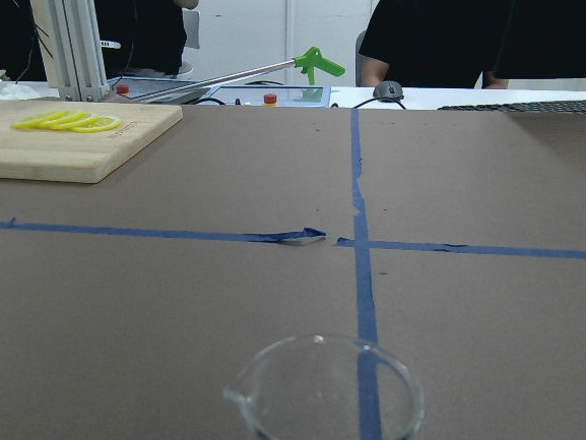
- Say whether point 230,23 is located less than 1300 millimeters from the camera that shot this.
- no
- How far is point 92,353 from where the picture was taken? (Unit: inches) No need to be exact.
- Roughly 9 inches from the viewpoint.
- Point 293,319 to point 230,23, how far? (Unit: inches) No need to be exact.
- Approximately 97 inches.
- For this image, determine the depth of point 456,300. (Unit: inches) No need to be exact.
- It's roughly 11 inches from the lens.
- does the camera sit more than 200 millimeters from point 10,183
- yes
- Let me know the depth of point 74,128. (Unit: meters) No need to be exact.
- Its depth is about 0.52 meters.
